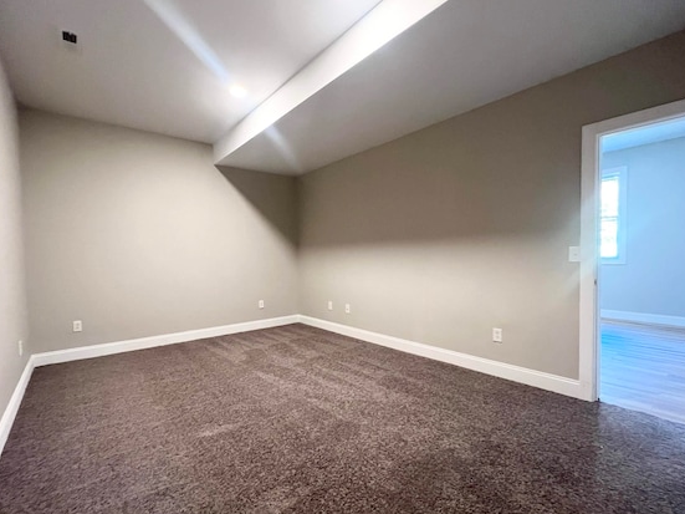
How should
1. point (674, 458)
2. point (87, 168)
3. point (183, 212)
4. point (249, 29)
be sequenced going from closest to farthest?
point (674, 458) → point (249, 29) → point (87, 168) → point (183, 212)

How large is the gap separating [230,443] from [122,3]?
9.04 feet

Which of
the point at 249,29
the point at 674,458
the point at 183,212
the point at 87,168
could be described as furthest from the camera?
the point at 183,212

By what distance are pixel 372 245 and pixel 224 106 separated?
7.65 ft

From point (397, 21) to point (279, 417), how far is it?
2.63 meters

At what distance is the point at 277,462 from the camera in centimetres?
171

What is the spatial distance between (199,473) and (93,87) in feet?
11.0

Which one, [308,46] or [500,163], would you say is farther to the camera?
[500,163]

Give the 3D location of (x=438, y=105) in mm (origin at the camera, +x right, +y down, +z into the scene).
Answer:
(859, -1381, 3109)

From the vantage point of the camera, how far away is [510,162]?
301cm

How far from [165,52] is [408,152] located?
2534 mm

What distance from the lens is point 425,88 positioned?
9.10 feet

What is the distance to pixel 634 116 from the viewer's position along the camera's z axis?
93.6 inches

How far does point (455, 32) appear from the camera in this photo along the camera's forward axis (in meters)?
2.06

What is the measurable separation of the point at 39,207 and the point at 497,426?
4.64m

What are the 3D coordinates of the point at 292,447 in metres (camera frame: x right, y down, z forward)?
(-0.30, 1.11, 1.86)

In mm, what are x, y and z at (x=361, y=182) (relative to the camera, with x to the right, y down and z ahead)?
(228, -991, 4447)

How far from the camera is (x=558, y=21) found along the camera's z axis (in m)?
2.04

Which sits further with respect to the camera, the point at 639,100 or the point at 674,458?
the point at 639,100

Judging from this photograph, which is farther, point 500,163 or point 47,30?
point 500,163

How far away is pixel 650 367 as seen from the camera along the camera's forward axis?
3.31 metres

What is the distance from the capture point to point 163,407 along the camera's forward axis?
2345mm

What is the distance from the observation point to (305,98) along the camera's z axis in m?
2.80
